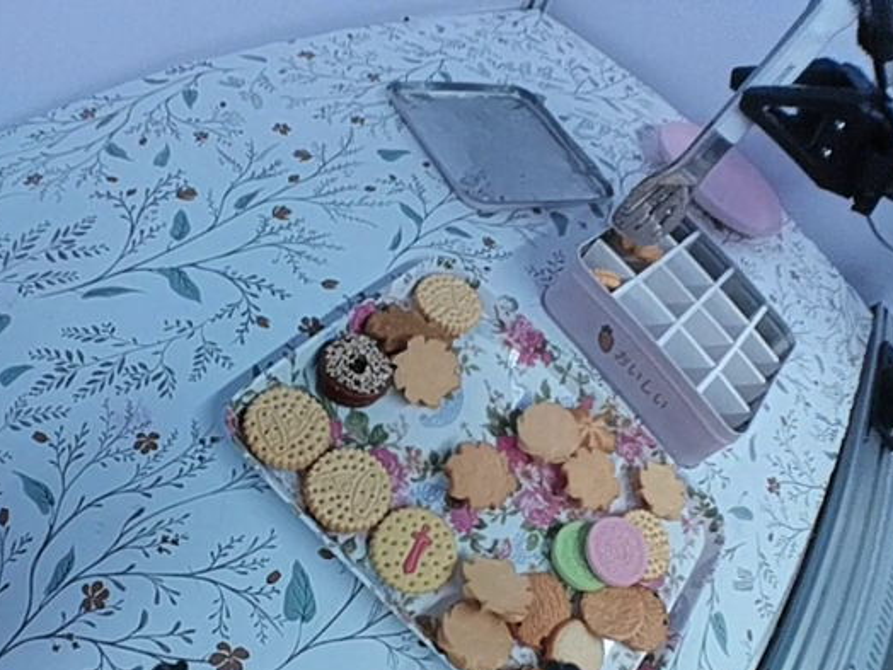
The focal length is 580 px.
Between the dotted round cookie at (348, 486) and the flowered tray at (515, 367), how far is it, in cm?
I'd say 15.3 centimeters.
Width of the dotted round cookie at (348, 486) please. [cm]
It's about 4.6 centimeters across.
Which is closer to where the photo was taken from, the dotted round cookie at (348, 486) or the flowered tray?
The dotted round cookie is closer.
